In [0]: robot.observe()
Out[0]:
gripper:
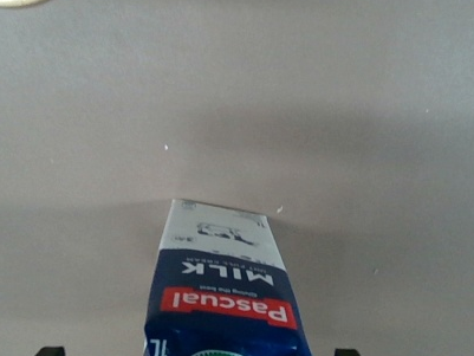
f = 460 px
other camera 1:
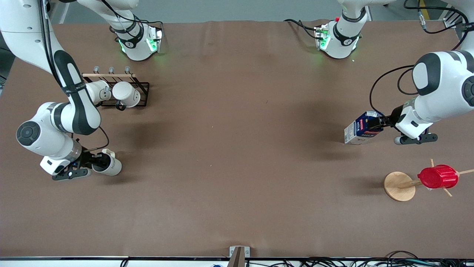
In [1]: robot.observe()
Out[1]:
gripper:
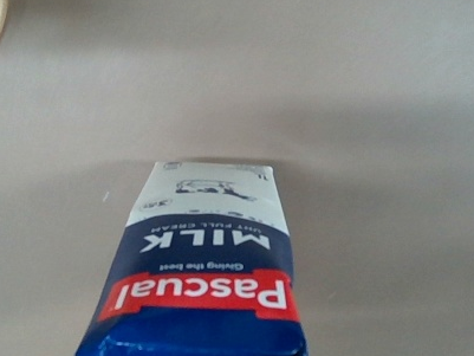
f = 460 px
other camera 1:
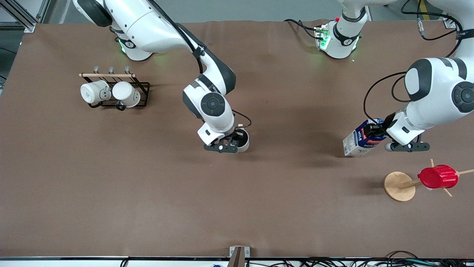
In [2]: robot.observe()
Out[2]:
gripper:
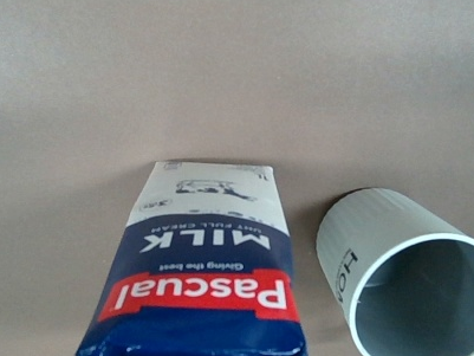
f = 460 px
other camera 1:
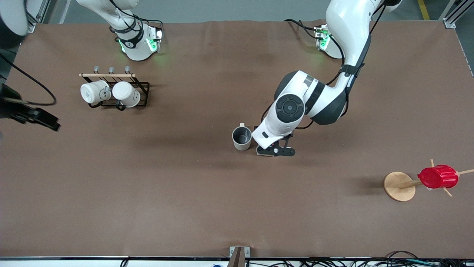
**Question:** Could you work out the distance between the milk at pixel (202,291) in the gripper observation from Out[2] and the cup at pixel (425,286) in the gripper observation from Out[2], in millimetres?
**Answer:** 213 millimeters.

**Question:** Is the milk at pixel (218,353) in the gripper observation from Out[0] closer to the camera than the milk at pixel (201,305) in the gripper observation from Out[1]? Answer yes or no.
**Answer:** No.

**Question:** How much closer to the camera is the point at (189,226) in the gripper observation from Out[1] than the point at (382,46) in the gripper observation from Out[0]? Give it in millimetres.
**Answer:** 162 millimeters.

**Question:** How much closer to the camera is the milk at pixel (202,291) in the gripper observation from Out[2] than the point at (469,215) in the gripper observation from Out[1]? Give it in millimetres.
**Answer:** 240 millimeters.

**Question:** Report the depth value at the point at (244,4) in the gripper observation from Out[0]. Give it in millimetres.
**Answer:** 328 millimeters.

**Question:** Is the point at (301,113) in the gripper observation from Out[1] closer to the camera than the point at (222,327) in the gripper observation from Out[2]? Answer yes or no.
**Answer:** No.

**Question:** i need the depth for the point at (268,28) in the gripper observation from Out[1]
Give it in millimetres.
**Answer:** 335 millimeters.

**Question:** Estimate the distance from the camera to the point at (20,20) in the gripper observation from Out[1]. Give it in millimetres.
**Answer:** 321 millimeters.

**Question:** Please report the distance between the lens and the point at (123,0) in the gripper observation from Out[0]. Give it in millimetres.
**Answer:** 322 millimeters.

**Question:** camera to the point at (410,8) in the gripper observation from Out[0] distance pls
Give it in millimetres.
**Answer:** 337 millimeters.

